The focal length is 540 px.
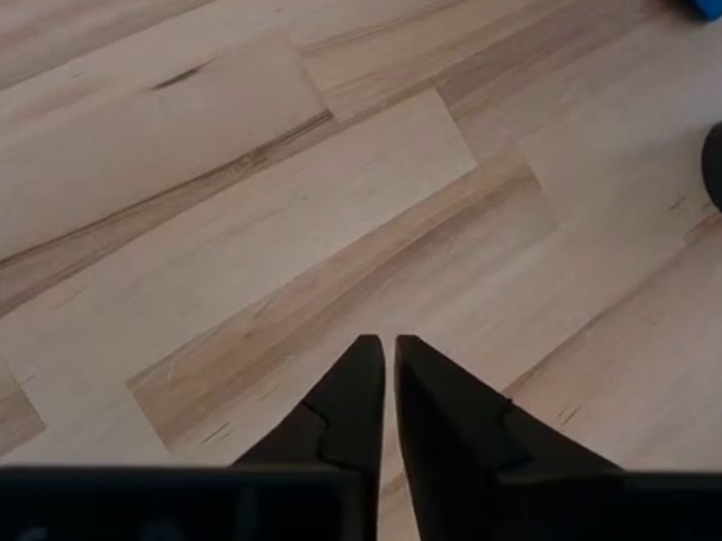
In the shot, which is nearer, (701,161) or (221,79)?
(221,79)

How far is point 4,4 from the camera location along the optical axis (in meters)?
0.19

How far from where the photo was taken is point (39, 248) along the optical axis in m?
0.19

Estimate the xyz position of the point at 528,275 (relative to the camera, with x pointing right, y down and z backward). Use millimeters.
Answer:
(79, 2, -260)

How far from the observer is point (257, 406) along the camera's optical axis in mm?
216

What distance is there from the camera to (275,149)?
221 millimetres

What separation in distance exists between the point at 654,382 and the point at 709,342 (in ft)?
0.14

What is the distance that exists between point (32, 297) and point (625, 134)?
0.931ft

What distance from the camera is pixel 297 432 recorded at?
0.214 feet

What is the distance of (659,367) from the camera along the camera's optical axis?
28.6cm

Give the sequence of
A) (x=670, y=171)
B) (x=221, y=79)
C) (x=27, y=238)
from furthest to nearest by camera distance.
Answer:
(x=670, y=171) > (x=221, y=79) > (x=27, y=238)

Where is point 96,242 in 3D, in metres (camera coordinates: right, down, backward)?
(-0.098, -0.011, -0.197)

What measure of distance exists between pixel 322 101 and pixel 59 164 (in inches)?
4.16

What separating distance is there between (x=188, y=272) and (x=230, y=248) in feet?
0.06

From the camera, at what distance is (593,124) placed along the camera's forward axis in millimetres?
278

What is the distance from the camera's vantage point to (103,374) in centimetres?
19.6

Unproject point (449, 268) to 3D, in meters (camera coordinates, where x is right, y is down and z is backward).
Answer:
(0.040, -0.001, -0.246)

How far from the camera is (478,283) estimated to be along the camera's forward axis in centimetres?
25.1

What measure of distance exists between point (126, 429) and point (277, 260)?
86mm

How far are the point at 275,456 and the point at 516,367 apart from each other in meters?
0.21

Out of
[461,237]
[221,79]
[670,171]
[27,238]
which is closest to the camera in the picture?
[27,238]

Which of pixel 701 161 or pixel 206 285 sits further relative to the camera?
pixel 701 161
